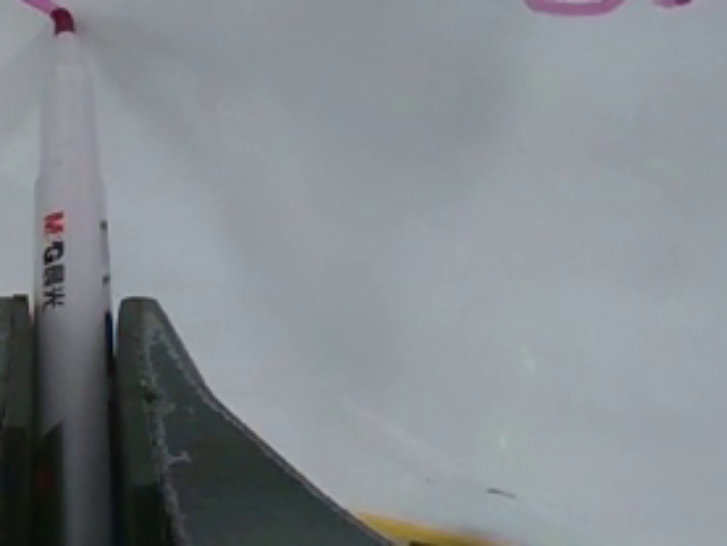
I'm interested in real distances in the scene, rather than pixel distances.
measured distance the point at (211, 297) to the point at (707, 111): 3.8 inches
point-to-point distance the point at (297, 305)–the point at (206, 311): 0.7 inches
the point at (297, 305) range from camera: 9.2 inches
3D distance between the point at (111, 324) and the point at (586, 374): 5.6 inches
larger camera distance the point at (206, 311) or the point at (707, 111): the point at (206, 311)
